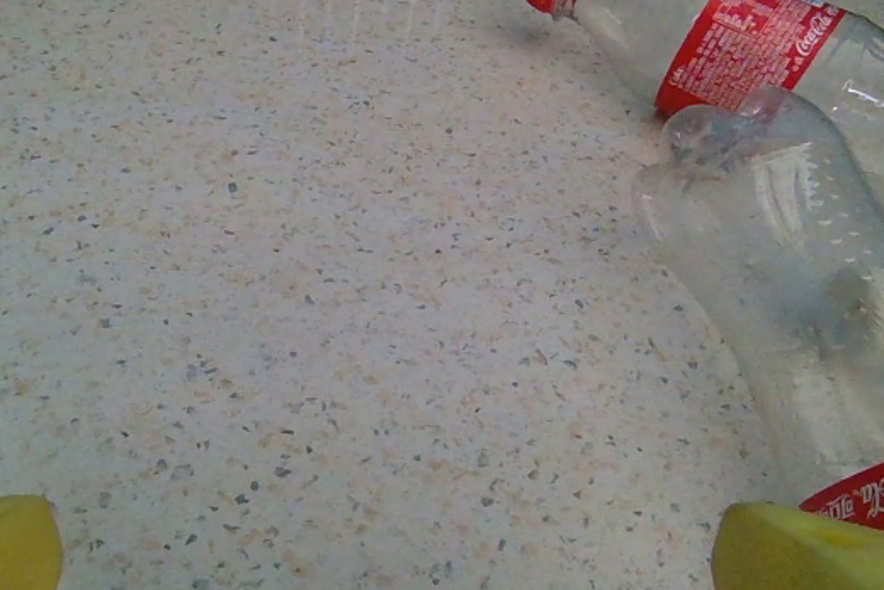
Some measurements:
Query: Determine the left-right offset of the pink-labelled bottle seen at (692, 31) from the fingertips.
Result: 12.1 centimeters to the right
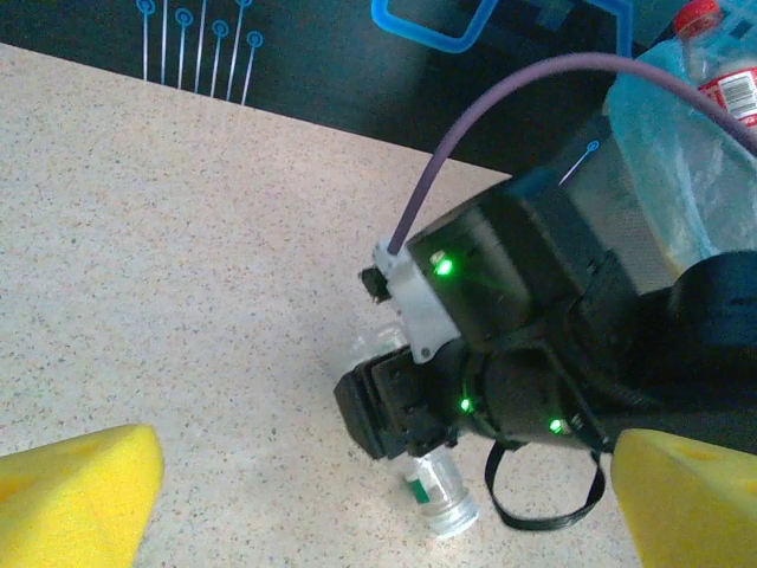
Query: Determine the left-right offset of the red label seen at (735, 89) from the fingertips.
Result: 25.5 centimeters to the right
